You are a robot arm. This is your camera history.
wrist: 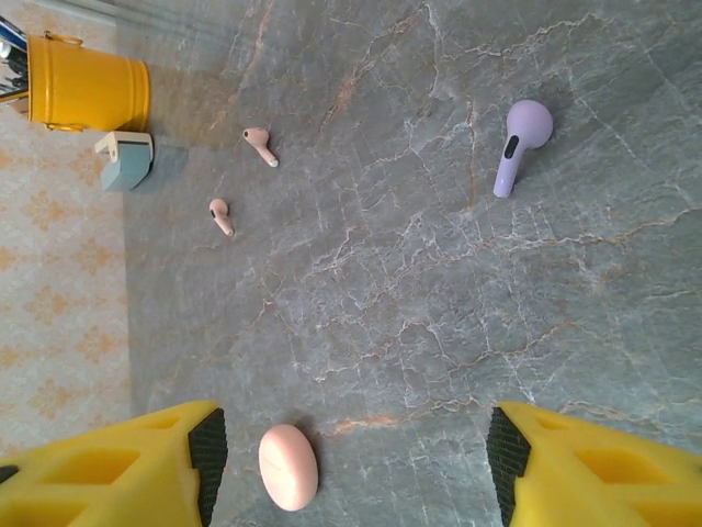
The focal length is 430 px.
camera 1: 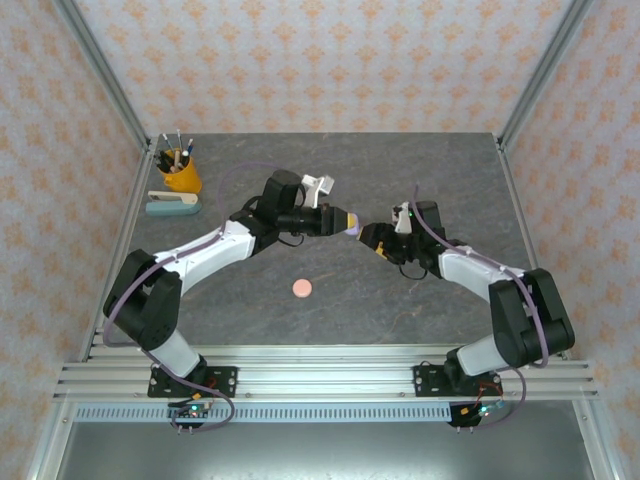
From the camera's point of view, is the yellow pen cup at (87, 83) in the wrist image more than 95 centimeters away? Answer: no
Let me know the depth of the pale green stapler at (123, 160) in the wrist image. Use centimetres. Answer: about 48.5 centimeters
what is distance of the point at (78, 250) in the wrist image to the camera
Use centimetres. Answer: about 67.2 centimeters
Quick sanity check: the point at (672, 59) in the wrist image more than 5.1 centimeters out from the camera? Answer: yes
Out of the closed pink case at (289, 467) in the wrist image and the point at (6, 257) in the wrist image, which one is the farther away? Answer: the point at (6, 257) in the wrist image
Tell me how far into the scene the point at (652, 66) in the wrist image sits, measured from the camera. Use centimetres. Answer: about 11.9 centimeters
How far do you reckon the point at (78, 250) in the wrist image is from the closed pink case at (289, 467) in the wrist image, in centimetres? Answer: about 59.8 centimeters
